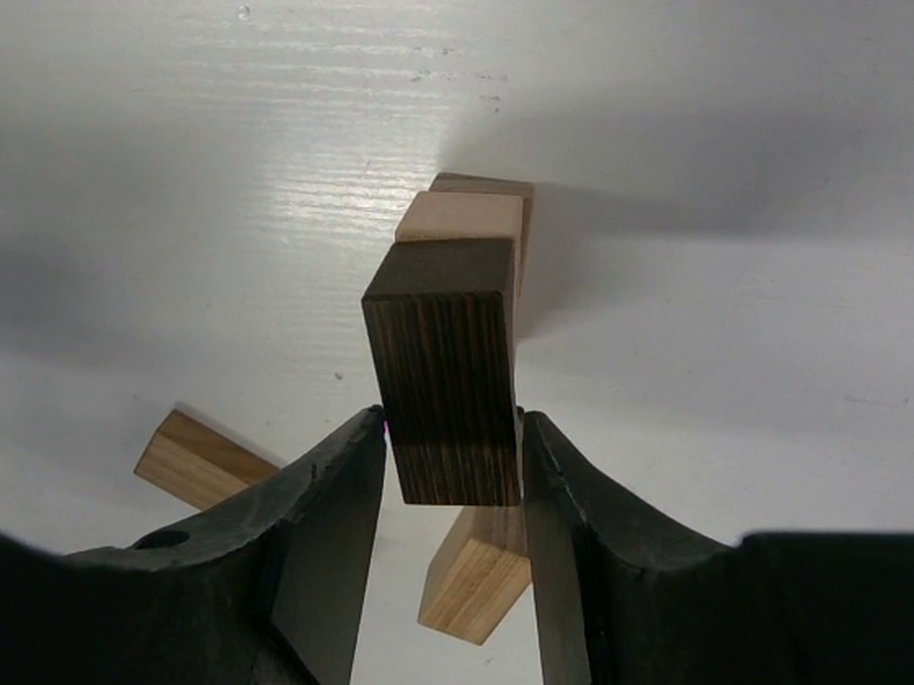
Robot gripper fingers open to 0.01 metres: is the dark wooden block located at (x=438, y=299) too wide to fit between them? (yes/no)
Answer: yes
which way does the dark wooden block located at (x=438, y=299) need to move to get to the brown wooden block located at (x=191, y=462)? left or right?
Answer: left
In the image, to move the dark wooden block located at (x=438, y=299) to the brown wooden block located at (x=191, y=462), is the direction down or up?
Answer: down
To end up at the brown wooden block located at (x=191, y=462), does the dark wooden block located at (x=438, y=299) have to move farther from the camera or closer to it?
Answer: farther
